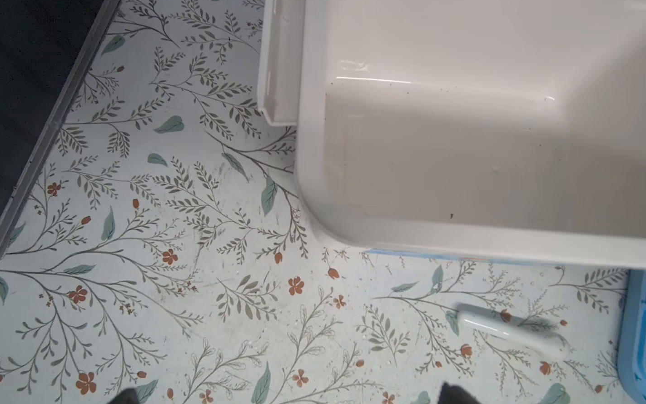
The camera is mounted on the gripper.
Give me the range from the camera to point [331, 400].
Approximately 10.7 in.
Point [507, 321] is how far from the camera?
Approximately 12.4 in.
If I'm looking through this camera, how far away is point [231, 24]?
Approximately 14.6 in.
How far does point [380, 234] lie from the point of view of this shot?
Approximately 5.6 in.
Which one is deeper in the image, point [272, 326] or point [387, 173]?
Point [387, 173].
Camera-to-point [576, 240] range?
Approximately 6.0 in.
